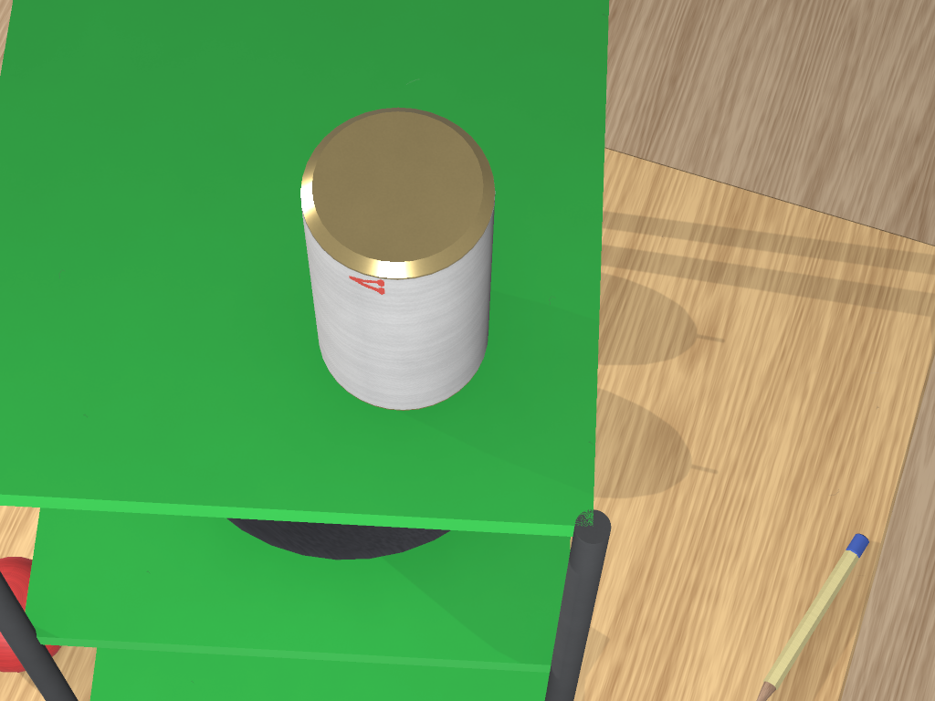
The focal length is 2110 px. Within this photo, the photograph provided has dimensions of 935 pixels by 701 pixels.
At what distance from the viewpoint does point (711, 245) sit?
1496 millimetres

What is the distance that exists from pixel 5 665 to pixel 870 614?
1162 millimetres

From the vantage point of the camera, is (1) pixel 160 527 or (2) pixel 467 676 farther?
(2) pixel 467 676

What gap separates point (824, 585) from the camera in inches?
54.56

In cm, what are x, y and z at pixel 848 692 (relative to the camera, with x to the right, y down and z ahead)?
(39.7, 35.6, 219.9)

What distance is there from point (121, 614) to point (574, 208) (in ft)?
0.977

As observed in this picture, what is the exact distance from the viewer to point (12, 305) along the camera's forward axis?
827 mm

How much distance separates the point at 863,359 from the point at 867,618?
833 millimetres

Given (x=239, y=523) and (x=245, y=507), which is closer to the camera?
(x=245, y=507)

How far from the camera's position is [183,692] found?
45.35 inches

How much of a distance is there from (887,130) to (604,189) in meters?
1.051

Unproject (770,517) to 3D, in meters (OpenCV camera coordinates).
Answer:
(0.203, 0.112, 1.412)

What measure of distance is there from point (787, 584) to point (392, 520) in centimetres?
64.8

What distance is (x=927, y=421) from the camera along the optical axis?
7.630ft

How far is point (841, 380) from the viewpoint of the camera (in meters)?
1.454

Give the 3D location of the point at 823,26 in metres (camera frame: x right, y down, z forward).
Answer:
(0.428, -0.390, 2.537)

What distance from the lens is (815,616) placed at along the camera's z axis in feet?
4.508

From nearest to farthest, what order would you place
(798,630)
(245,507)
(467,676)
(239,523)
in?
(245,507)
(239,523)
(467,676)
(798,630)

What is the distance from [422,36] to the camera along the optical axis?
0.881 meters

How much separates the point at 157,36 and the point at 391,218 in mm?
219

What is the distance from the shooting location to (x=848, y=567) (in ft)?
4.554

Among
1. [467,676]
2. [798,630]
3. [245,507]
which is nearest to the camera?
[245,507]
